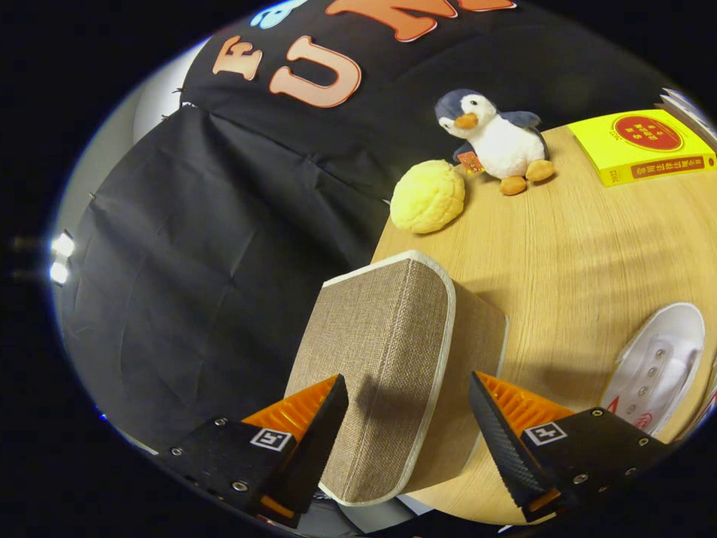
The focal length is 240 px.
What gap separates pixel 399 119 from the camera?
2.074 feet

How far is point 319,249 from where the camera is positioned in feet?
3.33

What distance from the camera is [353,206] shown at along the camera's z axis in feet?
3.42

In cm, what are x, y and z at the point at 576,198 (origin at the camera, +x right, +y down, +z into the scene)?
(30.0, -12.3, 23.0)

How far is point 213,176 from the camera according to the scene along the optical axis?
0.83m

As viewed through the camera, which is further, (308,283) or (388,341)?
(308,283)

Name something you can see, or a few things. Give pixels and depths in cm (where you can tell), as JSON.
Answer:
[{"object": "storage box", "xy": [382, 351], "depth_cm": 15.9}, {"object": "small white square tag", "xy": [271, 439], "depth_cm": 6.5}, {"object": "flat black mounting plate", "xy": [591, 441]}]

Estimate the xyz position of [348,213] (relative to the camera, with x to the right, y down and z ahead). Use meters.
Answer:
(-0.050, -0.277, 1.045)

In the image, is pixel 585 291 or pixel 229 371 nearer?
pixel 585 291

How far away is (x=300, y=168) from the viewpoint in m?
0.95

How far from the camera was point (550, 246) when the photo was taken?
0.24m

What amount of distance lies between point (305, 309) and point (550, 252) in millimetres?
876

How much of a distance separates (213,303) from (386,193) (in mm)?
881

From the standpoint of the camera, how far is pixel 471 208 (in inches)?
16.69

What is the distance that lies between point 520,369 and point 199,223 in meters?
1.06

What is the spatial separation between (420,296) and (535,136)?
0.37 metres

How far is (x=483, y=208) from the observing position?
39.5cm

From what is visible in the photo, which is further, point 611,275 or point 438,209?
point 438,209
